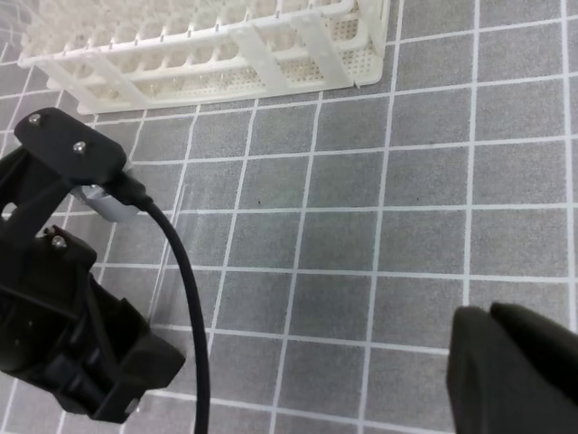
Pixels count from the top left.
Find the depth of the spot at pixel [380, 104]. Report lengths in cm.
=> 34.2 cm
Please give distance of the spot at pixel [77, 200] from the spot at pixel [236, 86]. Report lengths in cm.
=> 14.7 cm
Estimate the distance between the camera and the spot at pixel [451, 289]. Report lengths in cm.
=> 28.4 cm
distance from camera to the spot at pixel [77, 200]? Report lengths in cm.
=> 41.3 cm
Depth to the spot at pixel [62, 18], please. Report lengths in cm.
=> 38.9 cm
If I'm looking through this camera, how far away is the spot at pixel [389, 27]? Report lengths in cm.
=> 36.1 cm
